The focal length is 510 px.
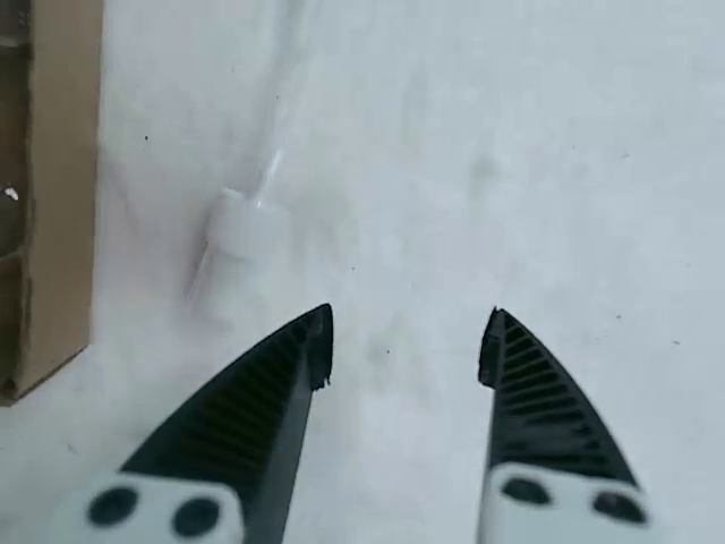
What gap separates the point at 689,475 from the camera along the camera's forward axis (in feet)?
0.738

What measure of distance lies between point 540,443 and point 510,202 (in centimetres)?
13.2

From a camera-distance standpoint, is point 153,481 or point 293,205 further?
point 293,205

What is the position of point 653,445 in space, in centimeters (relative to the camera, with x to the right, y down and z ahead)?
(12.2, 7.5, 22.2)

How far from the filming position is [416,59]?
201 mm

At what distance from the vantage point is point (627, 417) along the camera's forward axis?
0.220 m

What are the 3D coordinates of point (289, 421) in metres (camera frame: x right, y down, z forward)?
(-0.017, 0.030, 0.103)

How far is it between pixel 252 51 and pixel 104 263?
93 mm

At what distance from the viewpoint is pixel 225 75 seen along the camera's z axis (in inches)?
7.38

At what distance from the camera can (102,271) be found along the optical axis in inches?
7.19

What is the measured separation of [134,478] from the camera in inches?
3.06

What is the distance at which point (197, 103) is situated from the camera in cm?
18.6

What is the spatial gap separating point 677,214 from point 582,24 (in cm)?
9.0

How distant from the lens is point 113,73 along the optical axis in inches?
7.10

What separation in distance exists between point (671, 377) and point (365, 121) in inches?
6.69

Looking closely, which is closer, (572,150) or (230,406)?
(230,406)

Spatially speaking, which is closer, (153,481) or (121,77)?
(153,481)

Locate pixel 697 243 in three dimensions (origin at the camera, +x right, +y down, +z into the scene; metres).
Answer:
(0.140, -0.013, 0.222)

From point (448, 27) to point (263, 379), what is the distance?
0.163 m

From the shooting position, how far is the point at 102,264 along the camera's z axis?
18.2 centimetres
